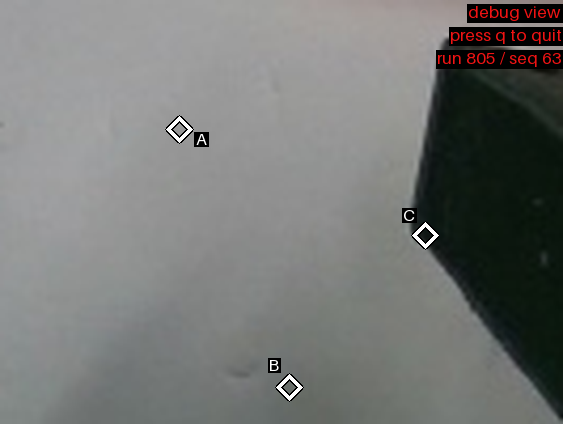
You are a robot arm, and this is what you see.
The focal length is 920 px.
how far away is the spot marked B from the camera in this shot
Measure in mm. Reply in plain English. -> The spot marked B sits about 124 mm away.
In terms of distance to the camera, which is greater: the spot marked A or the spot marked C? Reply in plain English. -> Farther: the spot marked A
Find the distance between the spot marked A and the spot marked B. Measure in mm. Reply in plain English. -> I'd say 45 mm.
